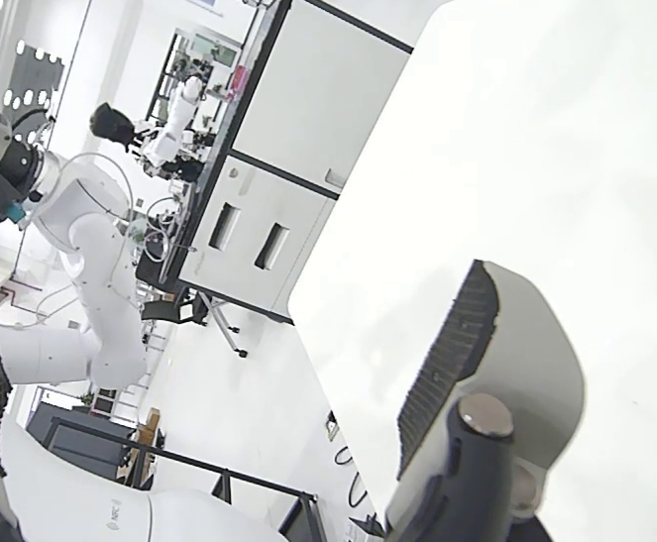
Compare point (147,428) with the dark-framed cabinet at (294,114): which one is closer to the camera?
the dark-framed cabinet at (294,114)
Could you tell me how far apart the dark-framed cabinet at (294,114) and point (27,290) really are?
~589.4 centimeters
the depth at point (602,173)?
~41.4 centimeters
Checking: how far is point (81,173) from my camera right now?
~47.7 centimeters
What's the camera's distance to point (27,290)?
~554.1 centimeters
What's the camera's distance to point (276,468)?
~224.8 centimeters
